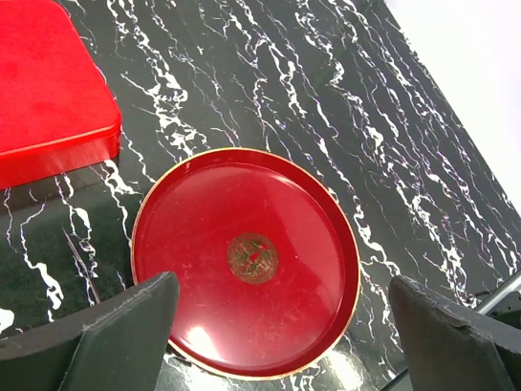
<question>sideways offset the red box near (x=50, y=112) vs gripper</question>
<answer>Close to 247 millimetres to the left.</answer>
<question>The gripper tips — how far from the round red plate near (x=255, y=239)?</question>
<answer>Approximately 355 millimetres.</answer>
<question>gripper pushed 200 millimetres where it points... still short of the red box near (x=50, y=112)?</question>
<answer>yes</answer>
